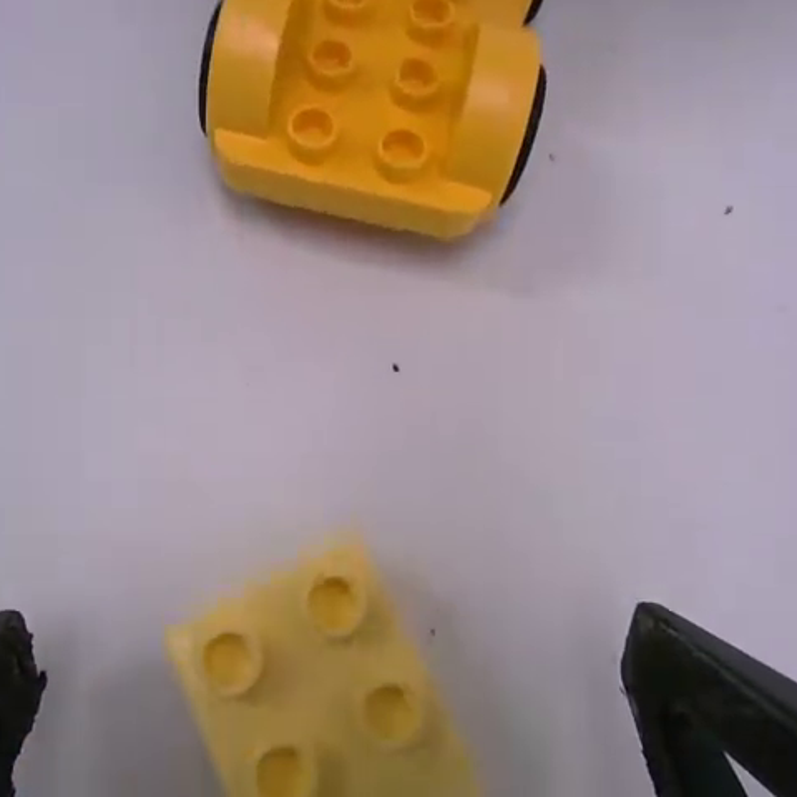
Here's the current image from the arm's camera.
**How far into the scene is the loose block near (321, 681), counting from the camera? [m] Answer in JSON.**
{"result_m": 0.092}

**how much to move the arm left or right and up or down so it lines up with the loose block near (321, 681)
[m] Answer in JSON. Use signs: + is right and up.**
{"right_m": -0.001, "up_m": -0.003}

